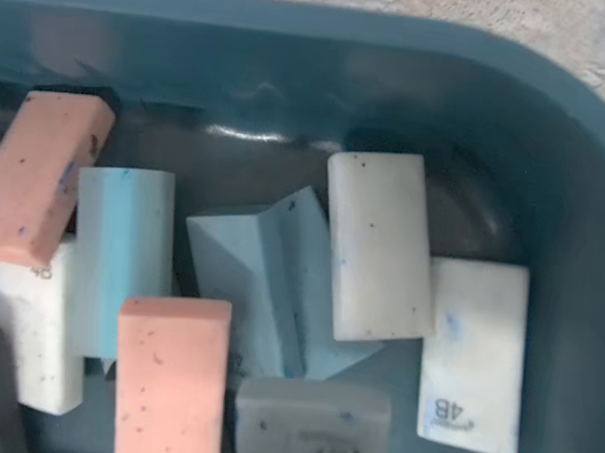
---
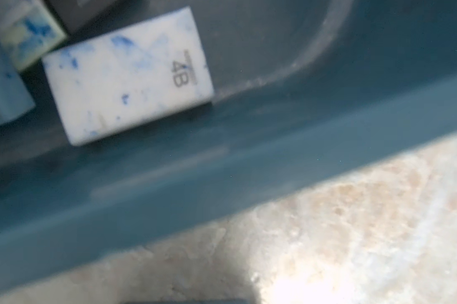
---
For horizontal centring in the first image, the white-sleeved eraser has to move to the left.
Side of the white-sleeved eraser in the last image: left.
